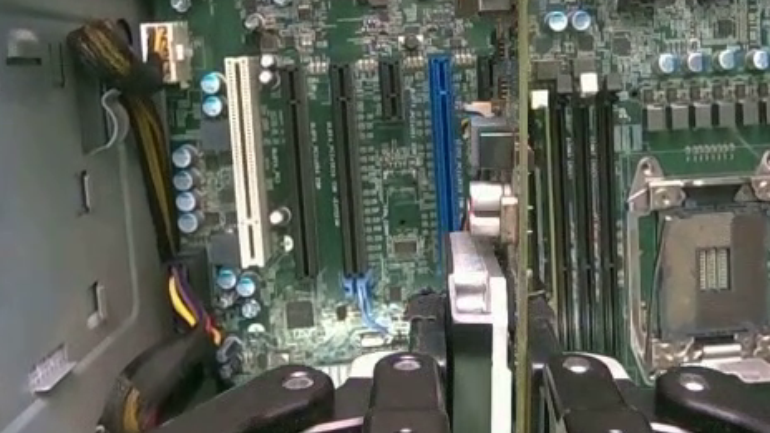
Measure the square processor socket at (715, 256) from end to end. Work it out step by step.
Actual span: about 5.6 cm
Endpoints: (713, 209), (719, 333)
Span in the image = sqrt((719 - 713)^2 + (333 - 209)^2) = 124 px
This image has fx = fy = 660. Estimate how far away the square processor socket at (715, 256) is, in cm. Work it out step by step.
Distance from the camera = focal length * actual span / span in the image = 660 * 5.6 / 124 = 29.8 cm
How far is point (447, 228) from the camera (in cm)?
27.8
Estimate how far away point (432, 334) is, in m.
0.131
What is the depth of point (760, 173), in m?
0.285
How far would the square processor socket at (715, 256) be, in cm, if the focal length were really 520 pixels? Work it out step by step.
Distance from the camera = focal length * actual span / span in the image = 520 * 5.6 / 124 = 23.5 cm
